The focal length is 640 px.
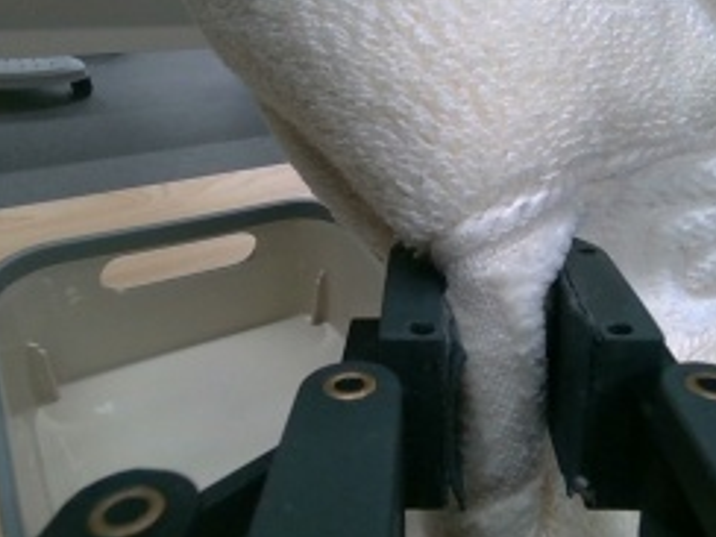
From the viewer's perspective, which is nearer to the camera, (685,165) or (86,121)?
(685,165)

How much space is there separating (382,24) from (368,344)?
41 mm

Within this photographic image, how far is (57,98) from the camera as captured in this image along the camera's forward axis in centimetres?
180.0

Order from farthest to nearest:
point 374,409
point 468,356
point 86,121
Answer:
point 86,121, point 468,356, point 374,409

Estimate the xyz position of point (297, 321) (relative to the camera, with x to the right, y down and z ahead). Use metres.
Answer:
(-0.037, 0.034, 0.417)

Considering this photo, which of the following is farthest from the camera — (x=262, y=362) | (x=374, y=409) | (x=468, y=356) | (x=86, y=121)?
(x=86, y=121)

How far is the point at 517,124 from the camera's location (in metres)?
0.085

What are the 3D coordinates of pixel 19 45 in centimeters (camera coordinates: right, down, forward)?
(-64.7, -43.0, 128.1)

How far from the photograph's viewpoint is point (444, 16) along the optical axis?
0.265ft

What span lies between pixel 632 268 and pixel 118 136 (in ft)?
5.708

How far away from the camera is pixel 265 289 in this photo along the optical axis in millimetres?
396

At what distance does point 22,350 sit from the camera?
0.326 metres

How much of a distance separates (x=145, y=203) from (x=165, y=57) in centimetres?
177.4

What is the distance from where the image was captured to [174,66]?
2061 millimetres

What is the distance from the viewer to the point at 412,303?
0.267 ft

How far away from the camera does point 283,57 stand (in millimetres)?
80

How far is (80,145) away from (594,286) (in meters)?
1.730

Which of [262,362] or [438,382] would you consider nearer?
[438,382]

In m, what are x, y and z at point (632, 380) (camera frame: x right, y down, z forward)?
(0.033, 0.013, 0.073)

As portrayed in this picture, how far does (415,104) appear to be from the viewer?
81mm

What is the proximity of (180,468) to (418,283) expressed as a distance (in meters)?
0.278

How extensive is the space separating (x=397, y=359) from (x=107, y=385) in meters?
0.324

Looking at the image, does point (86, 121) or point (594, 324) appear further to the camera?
point (86, 121)
